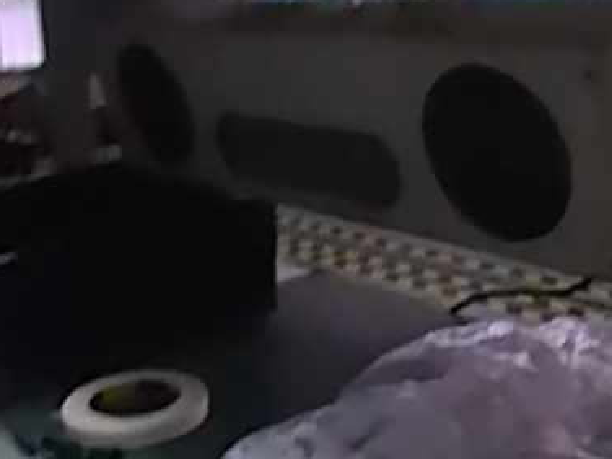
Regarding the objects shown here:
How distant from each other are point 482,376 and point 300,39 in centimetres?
27.2

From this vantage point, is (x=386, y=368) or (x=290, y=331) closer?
(x=386, y=368)

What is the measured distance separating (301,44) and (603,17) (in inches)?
9.97

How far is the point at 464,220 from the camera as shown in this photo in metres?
0.789

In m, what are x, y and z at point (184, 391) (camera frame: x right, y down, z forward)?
(-0.100, 0.133, 0.914)

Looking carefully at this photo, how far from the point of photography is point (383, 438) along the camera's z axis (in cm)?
68.2

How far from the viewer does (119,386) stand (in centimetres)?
94.1

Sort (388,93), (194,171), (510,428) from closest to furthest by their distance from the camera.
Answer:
(510,428) → (388,93) → (194,171)

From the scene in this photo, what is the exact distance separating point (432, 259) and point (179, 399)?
377mm

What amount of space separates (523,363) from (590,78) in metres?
0.177

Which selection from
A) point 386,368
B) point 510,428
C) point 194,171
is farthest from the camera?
point 194,171

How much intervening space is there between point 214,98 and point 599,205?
1.253 ft

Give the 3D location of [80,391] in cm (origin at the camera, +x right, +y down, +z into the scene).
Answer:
(-19.0, 13.6, 93.4)

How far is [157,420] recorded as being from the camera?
2.844 ft

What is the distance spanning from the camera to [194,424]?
2.945ft

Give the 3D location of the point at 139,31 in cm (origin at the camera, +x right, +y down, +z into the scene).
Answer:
(-15.3, -18.1, 102.1)

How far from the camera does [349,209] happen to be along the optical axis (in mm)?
829

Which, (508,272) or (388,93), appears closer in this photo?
(388,93)

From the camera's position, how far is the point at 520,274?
1131 mm

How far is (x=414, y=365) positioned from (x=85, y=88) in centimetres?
84.0

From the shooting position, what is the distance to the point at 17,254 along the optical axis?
946mm

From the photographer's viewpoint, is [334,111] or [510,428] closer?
[510,428]

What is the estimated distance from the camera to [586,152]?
25.95 inches
